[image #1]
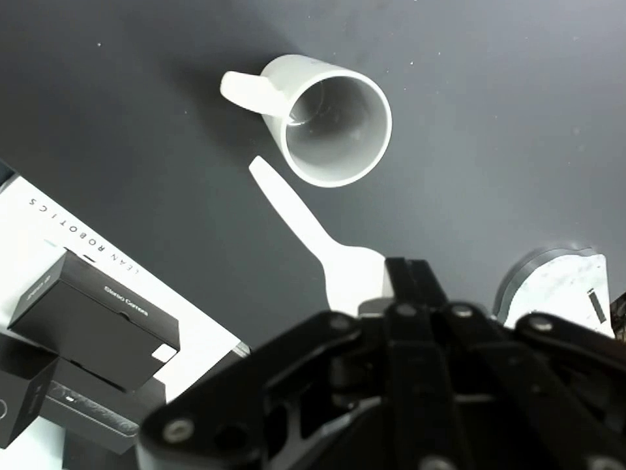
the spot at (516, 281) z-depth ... 0.664 meters
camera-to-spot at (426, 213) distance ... 0.570 meters
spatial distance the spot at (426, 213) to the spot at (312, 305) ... 0.177 meters
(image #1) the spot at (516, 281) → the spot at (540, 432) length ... 0.638 meters
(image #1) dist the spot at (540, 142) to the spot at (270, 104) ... 0.384 meters
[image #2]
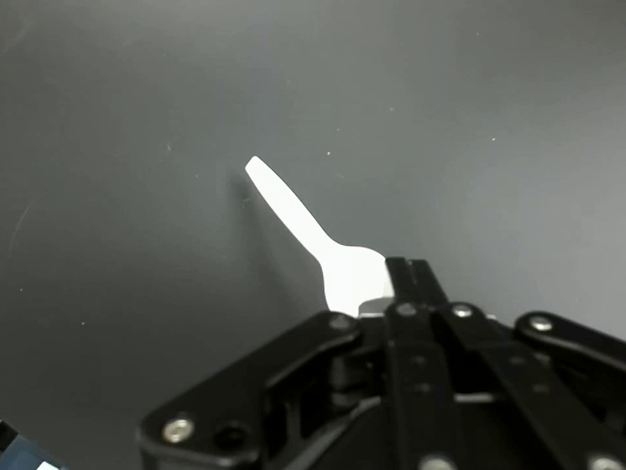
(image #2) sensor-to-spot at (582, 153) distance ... 0.322 meters
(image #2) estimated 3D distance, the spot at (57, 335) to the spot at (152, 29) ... 0.199 meters
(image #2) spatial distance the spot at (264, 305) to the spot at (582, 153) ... 0.238 meters
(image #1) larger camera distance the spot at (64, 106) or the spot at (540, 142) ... the spot at (540, 142)
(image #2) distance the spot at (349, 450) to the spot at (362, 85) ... 0.266 meters
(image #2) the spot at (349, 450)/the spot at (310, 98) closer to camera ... the spot at (349, 450)
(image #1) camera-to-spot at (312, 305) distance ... 0.584 meters
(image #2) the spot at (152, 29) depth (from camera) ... 0.301 meters
